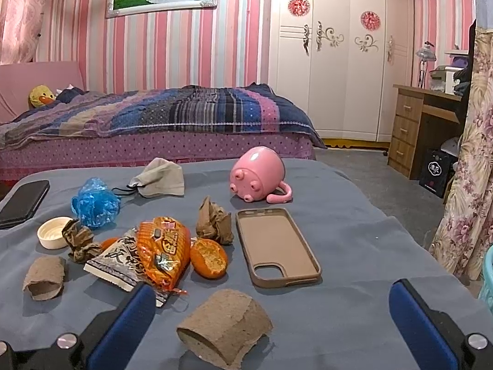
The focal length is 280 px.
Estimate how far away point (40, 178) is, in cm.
47.0
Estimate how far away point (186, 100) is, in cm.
139.9
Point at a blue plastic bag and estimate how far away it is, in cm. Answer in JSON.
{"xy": [95, 203], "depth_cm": 34.3}
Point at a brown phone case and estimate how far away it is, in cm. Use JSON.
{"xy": [277, 246], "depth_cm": 33.5}
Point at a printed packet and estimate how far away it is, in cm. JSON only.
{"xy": [116, 263], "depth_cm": 25.1}
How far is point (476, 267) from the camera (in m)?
0.89
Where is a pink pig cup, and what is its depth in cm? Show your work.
Position in the image: (259, 175)
Edge pixels: (229, 175), (284, 175)
Apparent size = 284 − 229 = 55 px
Actual size ≈ 8.9 cm
Depth = focal length × actual size / apparent size = 280 × 8.9 / 55 = 45.3 cm
